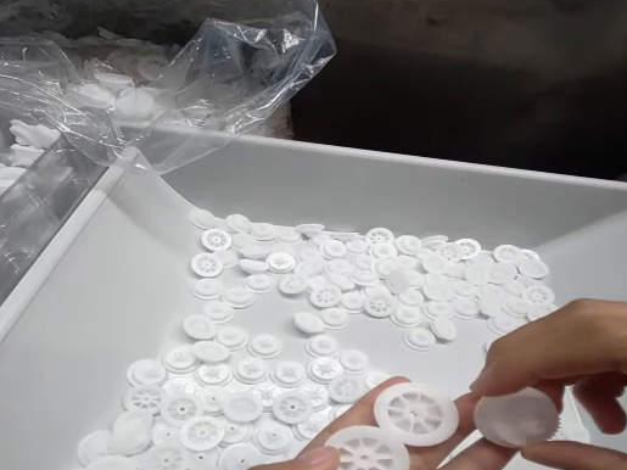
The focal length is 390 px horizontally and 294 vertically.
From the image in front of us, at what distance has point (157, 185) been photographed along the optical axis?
1.178 feet

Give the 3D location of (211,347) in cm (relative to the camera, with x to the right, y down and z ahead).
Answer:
(-7.5, 10.8, 26.6)

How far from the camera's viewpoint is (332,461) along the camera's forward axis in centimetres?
9.9

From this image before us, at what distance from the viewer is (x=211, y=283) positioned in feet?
1.061

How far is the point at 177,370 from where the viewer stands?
0.250 meters

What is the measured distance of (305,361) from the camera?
27.3 cm

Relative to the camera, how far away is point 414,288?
0.356 meters

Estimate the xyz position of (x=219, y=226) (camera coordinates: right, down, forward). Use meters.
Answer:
(-0.091, -0.009, 0.382)

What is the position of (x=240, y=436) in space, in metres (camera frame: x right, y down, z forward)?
(-0.046, 0.167, 0.212)

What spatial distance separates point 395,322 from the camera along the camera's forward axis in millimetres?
321

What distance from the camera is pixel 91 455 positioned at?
0.182 m

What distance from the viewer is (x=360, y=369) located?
273 mm
